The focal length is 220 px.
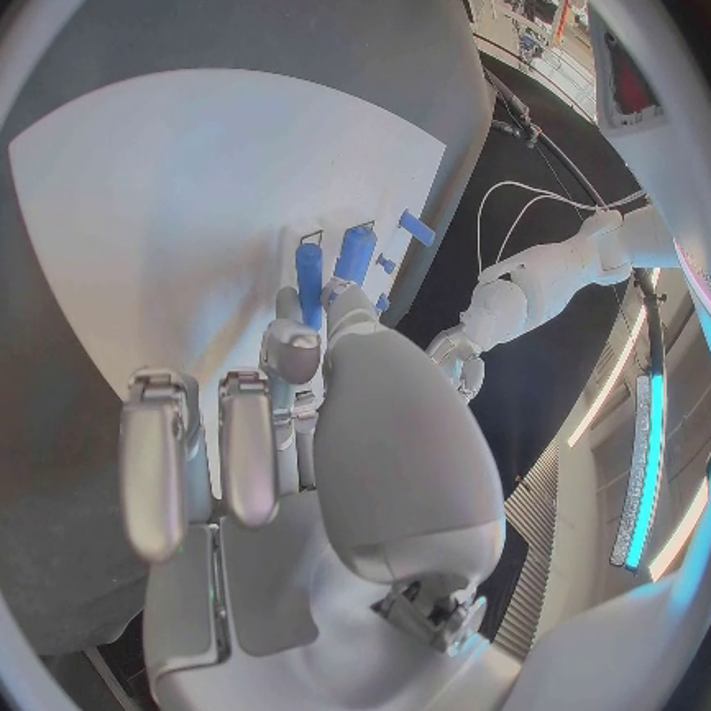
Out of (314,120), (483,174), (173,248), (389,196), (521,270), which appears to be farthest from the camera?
(483,174)

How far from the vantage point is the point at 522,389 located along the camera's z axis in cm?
88.0

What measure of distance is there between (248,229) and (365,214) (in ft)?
0.38

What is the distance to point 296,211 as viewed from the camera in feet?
0.37

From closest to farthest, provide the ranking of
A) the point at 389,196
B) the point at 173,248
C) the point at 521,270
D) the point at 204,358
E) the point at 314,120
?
the point at 173,248, the point at 314,120, the point at 204,358, the point at 389,196, the point at 521,270

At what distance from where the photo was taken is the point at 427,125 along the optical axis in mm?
180

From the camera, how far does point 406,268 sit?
43.4cm

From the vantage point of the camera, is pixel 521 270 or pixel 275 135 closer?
pixel 275 135

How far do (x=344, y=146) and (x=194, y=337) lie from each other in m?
0.12

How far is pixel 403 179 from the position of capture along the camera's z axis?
0.20 metres

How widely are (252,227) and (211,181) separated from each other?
31 millimetres

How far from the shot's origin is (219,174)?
0.217 ft

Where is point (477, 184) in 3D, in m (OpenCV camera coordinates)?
(0.391, -0.425, 0.564)

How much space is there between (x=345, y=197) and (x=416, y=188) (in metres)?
0.15

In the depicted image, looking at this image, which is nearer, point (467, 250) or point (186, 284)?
point (186, 284)

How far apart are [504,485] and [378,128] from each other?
52.63 inches

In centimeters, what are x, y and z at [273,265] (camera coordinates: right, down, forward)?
(-4.9, -4.4, 12.2)

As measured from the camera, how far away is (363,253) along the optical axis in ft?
0.49

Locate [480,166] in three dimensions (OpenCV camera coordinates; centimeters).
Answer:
(39.9, -46.5, 53.7)

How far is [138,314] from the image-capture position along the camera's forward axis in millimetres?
63

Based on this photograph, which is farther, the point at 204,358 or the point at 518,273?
the point at 518,273

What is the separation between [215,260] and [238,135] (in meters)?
0.05

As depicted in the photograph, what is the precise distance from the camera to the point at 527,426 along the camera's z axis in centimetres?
90.5
